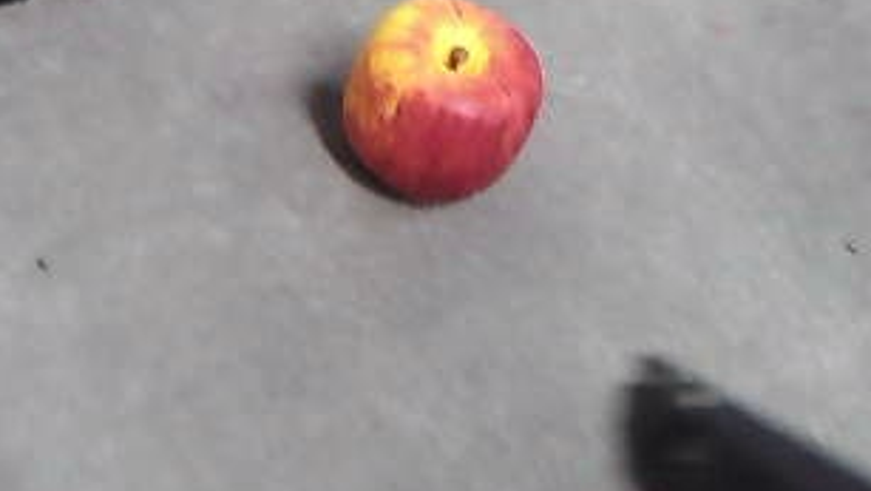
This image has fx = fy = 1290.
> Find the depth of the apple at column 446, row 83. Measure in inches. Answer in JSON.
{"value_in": 18}
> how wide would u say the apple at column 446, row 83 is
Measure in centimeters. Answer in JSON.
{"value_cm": 7}
